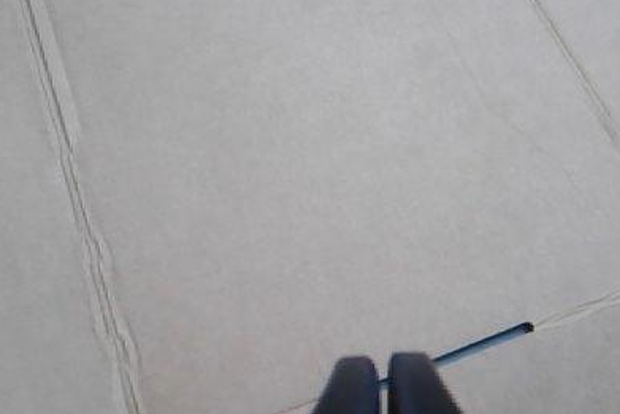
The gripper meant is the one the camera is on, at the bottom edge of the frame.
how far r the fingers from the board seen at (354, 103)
0.175 metres
